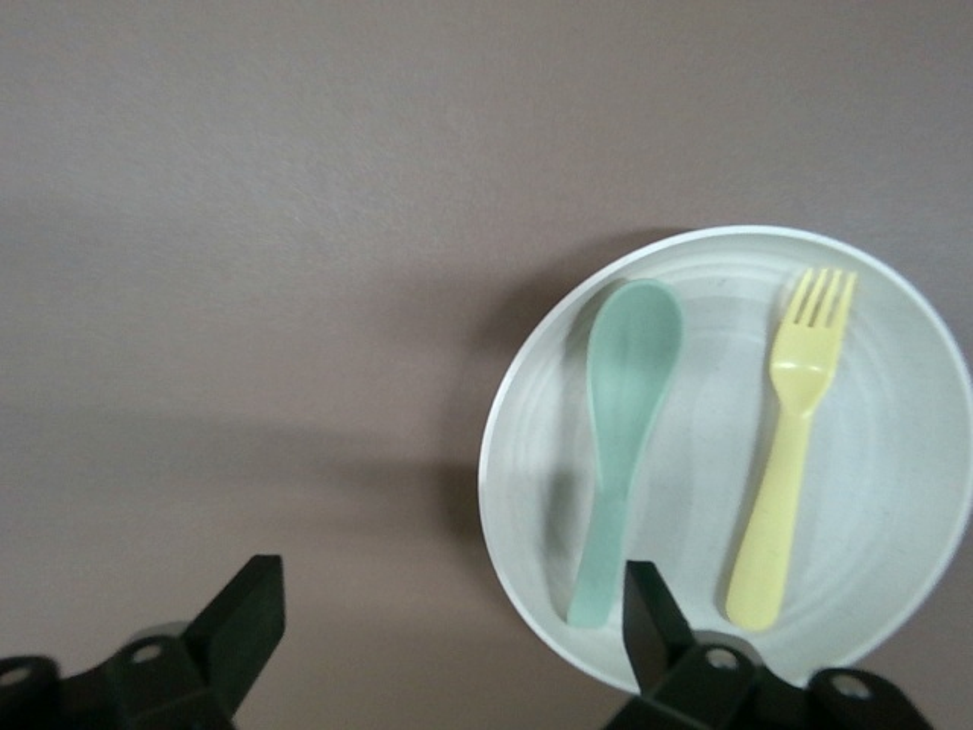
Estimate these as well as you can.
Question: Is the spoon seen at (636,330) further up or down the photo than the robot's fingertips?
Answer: In the photo, the spoon seen at (636,330) appears further up.

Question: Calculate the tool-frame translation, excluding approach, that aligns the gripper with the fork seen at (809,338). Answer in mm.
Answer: The alignment correction needed for the fork seen at (809,338) in the gripper's frame is 142 mm right and 69 mm up.

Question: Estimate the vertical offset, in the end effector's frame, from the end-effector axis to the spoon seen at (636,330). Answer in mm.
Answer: The up/down offset of the spoon seen at (636,330) from the tool axis, in the tool frame, is 72 mm up.

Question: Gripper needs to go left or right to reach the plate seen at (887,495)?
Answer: That's right.

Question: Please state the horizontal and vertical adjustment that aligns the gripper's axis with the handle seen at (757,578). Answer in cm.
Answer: Move the gripper 12.9 cm right and 3.8 cm down.

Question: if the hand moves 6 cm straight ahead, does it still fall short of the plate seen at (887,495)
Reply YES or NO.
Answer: YES

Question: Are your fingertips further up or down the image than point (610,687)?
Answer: The fingertips are further up in the image.

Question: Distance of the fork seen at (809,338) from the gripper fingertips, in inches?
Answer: It measures 7.1 in.

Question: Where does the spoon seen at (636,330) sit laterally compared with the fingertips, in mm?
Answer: 67 mm right or so.

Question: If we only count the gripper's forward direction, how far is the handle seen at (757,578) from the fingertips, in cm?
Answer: Around 9.4 cm to go.

